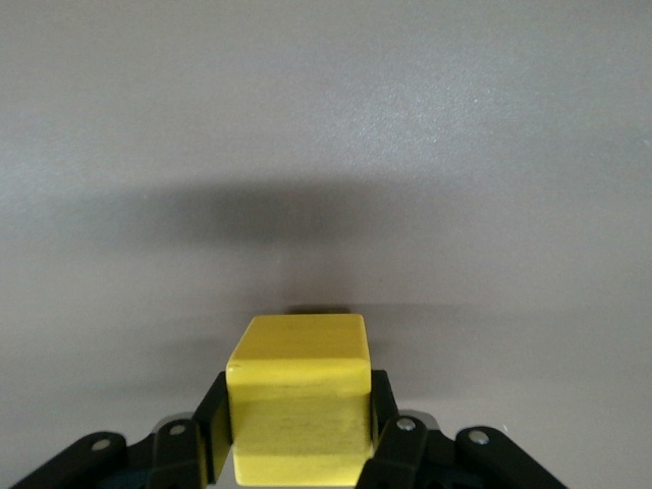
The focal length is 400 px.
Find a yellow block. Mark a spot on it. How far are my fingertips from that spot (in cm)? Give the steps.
Where the fingertips would meet: at (302, 389), depth ≈ 16.4 cm
Yellow block: at (300, 367), depth ≈ 13.8 cm
Ahead = object depth - fingertip depth = 13.8 - 16.4 = -2.6 cm
Right of the fingertips ≈ 0.1 cm
Down from the fingertips ≈ -1.7 cm
Straight-line distance = √(ahead² + right² + down²) = √((-2.6)² + 0.1² + (-1.7)²) = 3.1 cm
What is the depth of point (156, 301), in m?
0.199
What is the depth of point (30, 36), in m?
0.177
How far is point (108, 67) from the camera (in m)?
0.178
